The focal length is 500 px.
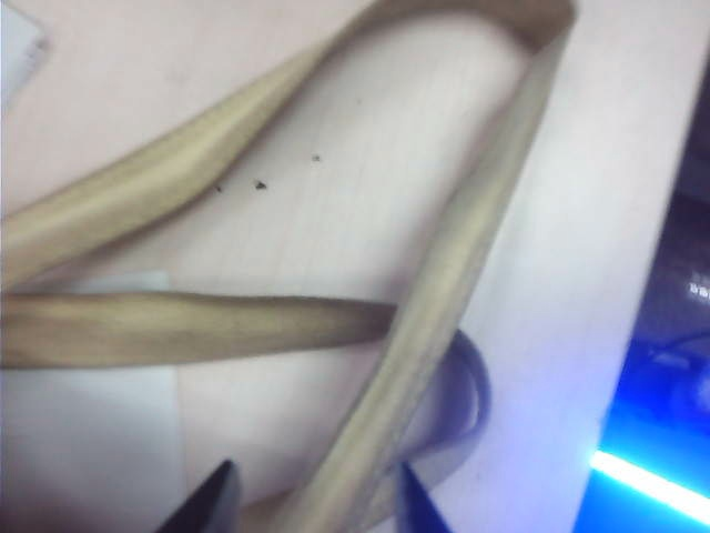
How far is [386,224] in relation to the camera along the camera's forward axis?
187 millimetres

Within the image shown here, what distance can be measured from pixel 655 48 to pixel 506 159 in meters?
0.081

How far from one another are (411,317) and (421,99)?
87 millimetres

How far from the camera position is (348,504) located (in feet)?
0.476

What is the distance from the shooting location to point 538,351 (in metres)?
0.187

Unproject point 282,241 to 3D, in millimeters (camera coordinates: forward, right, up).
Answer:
(183, -30, 10)

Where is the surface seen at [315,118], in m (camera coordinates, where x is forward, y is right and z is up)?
(0.190, -0.018, 0.056)

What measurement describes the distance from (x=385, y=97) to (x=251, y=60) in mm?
53

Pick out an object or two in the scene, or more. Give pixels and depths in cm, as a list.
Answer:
- beige strap (444, 289): 16.4 cm

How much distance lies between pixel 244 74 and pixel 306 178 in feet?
0.152

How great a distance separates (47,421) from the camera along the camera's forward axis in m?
0.171

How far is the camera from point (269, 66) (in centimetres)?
19.2

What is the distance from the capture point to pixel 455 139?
0.193 m

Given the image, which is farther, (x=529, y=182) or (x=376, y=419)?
(x=529, y=182)

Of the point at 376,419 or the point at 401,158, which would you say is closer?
the point at 376,419

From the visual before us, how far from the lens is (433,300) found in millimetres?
162

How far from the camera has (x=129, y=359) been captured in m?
0.172
